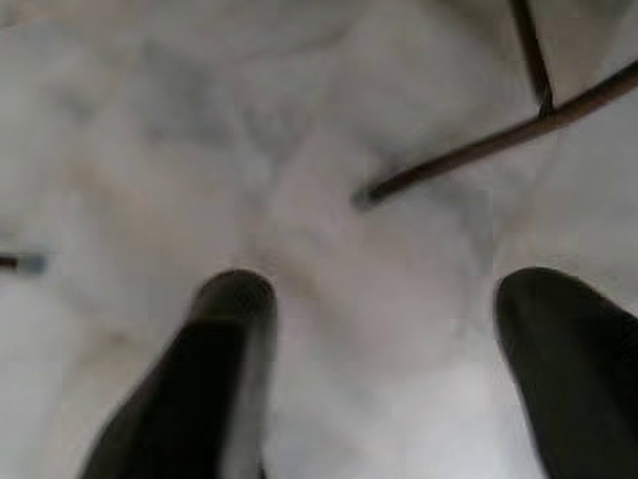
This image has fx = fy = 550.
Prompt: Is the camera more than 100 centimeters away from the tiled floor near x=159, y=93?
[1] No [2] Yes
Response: [1]

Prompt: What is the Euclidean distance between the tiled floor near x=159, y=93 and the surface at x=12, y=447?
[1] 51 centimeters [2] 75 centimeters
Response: [1]

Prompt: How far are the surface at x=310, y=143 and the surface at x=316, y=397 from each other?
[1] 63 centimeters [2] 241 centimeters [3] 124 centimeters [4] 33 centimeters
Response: [4]

